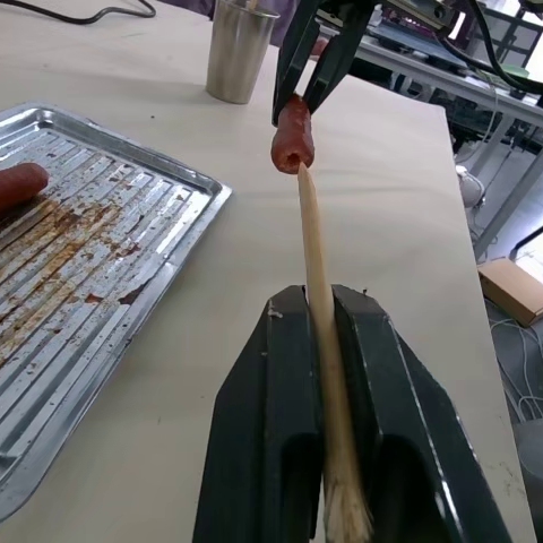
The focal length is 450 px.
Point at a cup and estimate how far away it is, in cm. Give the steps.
Pixel: (242, 28)
Edge pixels: (211, 43), (262, 60)
Span in the image = √((262 − 211)² + (60 − 43)²) = 54 px
Physical span ≈ 5.0 cm
Distance from the camera = focal length × physical span ÷ span in the image = 450 × 5.0 ÷ 54 = 41.7 cm
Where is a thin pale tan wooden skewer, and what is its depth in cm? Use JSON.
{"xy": [347, 525], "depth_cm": 5.9}
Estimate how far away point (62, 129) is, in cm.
28.5
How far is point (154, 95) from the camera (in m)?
0.41
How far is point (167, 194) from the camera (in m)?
0.27
